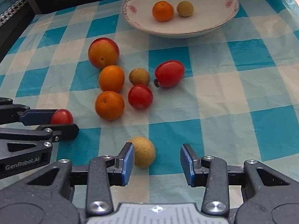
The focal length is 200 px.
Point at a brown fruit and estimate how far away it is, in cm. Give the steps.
Location: (142, 151)
Endpoints: (140, 136), (147, 167)
Apparent span = sqrt((147 - 140)^2 + (167 - 136)^2) = 32 px
Actual span ≈ 3.0 cm
Distance from the camera = focal length * actual span / apparent span = 200 * 3.0 / 32 = 18.8 cm
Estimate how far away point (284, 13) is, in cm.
26.1
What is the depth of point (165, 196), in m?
0.17
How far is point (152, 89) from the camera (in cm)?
23.8
